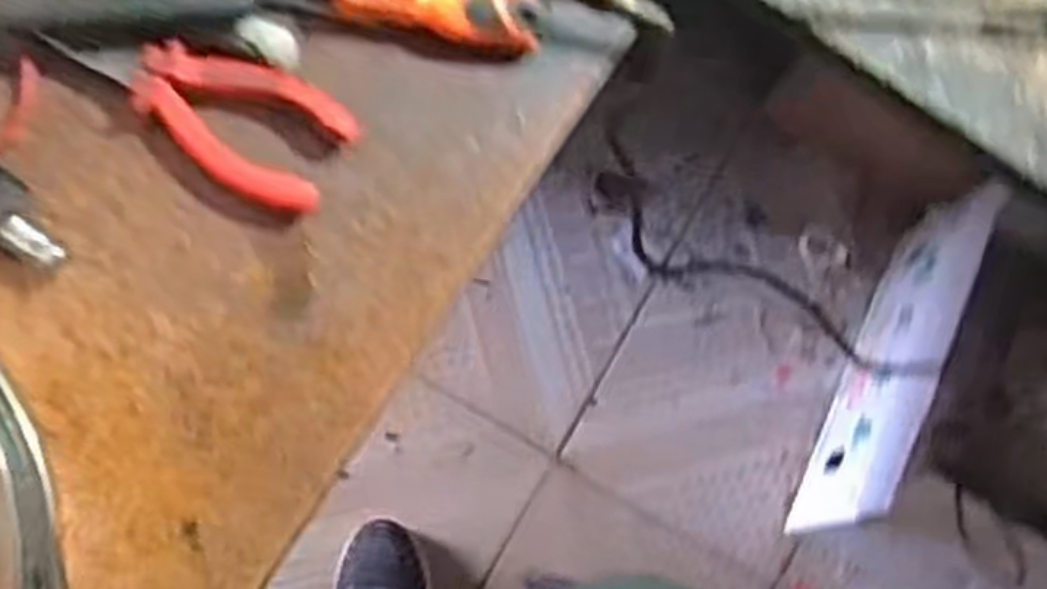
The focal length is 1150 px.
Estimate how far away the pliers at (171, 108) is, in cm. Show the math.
Opposite edges: (43, 39), (319, 199)
Real size parallel to the image plane ≈ 13.5 cm
Size in the image = √((319 - 43)² + (199 - 39)²) = 319 px
Depth = focal length × real size / size in the image = 1150 × 13.5 / 319 = 48.7 cm
